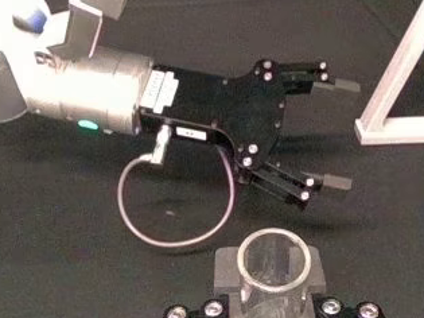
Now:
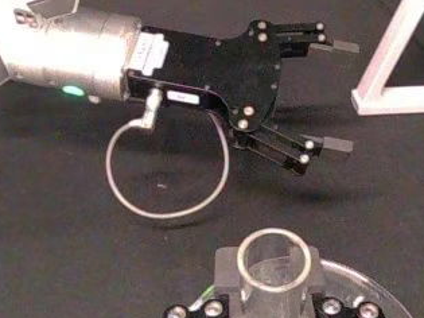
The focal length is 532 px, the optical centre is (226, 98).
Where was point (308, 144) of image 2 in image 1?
[309, 182]
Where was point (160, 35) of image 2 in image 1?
[171, 73]
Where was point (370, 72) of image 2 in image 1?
[373, 103]
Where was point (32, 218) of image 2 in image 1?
[47, 243]
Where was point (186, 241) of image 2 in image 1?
[192, 268]
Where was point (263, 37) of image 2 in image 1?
[268, 75]
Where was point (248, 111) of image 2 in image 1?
[252, 149]
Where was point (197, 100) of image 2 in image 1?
[204, 136]
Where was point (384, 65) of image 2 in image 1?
[387, 96]
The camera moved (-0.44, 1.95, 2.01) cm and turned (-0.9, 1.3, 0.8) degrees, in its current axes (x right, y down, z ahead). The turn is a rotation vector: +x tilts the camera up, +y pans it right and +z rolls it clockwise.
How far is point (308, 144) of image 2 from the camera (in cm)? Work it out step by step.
Same point in image 1: (309, 182)
Lens distortion: small
With the camera's turn undone = (309, 182) rotated by (0.9, -1.3, -0.8) degrees = (298, 172)
Disparity in y = 172 − 144 = 28 px
Pixels from centre = 172 − 98 = 74 px
Depth = (focal length × move down − pixels from centre × move ahead) / disparity = (532 × 1.95 − 74 × 2.01) / 28 = (1037.4 − 148.74) / 28 = 888.66 / 28 = 31.7 cm
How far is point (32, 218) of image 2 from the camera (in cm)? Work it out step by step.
Same point in image 1: (47, 243)
Lens distortion: small
With the camera's turn undone = (47, 243) rotated by (0.9, -1.3, -0.8) degrees = (36, 238)
Disparity in y = 238 − 218 = 20 px
Pixels from centre = 238 − 98 = 140 px
Depth = (focal length × move down − pixels from centre × move ahead) / disparity = (532 × 1.95 − 140 × 2.01) / 20 = (1037.4 − 281.4) / 20 = 756 / 20 = 37.8 cm
